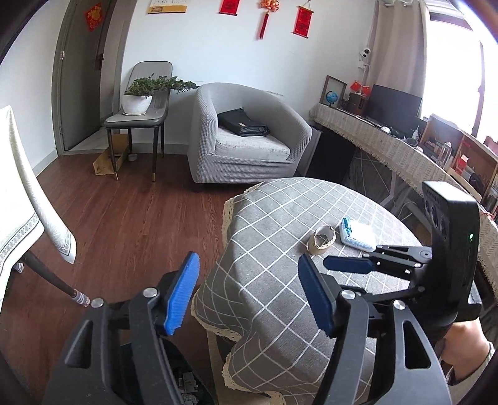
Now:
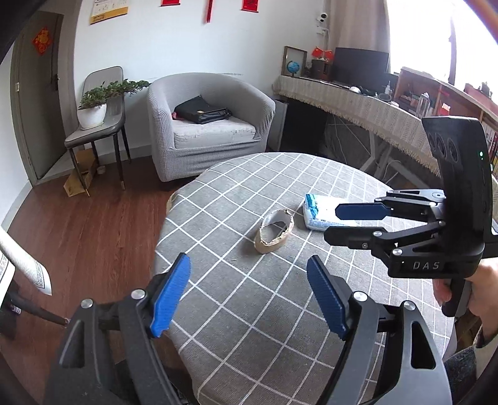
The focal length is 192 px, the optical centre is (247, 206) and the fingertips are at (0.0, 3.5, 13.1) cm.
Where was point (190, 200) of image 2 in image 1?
[257, 205]
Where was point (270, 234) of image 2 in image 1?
[318, 241]
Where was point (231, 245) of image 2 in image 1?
[291, 245]
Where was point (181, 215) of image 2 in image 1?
[251, 216]
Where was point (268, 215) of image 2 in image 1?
[316, 228]
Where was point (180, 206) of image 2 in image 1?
[249, 208]
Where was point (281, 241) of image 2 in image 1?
[327, 247]
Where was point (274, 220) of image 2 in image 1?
[320, 232]
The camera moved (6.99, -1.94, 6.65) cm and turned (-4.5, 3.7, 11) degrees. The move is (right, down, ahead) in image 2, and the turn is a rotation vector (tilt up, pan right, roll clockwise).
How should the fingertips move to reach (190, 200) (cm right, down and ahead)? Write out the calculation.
Same point in image 1: (257, 205)
Lens distortion: small
With the camera's turn undone = (257, 205) rotated by (4.5, -3.7, -11) degrees = (243, 189)
Shift in x = 243 - 190 = 53 px
Pixels from centre = 243 - 247 = -4 px
Depth = (focal length * move right - pixels from centre * move ahead) / shift = (192 * 6.99 - (-4) * 6.65) / 53 = (1342.08 - (-26.6)) / 53 = 1368.68 / 53 = 25.8 cm
Right of the camera = (x - centre x) * depth / focal length = (190 - 247) * 25.8 / 192 = -7.7 cm
Down from the camera = (y - centre y) * depth / focal length = (200 - 206) * 25.8 / 192 = -0.8 cm
From the fingertips = (right, down, depth) - fingertips = (-7.7, -0.8, 25.8) - (0.0, 3.5, 13.1) = (-7.7, -4.3, 12.7) cm
Between the fingers? no
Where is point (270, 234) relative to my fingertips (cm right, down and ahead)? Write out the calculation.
Same point in image 1: (318, 241)
Lens distortion: too large to triangulate
Depth ~ 22.3 cm
Right of the camera = (x - centre x) * depth / focal length = (270 - 247) * 22.3 / 192 = 2.7 cm
Down from the camera = (y - centre y) * depth / focal length = (234 - 206) * 22.3 / 192 = 3.3 cm
From the fingertips = (right, down, depth) - fingertips = (2.7, 3.3, 22.3) - (0.0, 3.5, 13.1) = (2.7, -0.2, 9.2) cm
Between the fingers? no
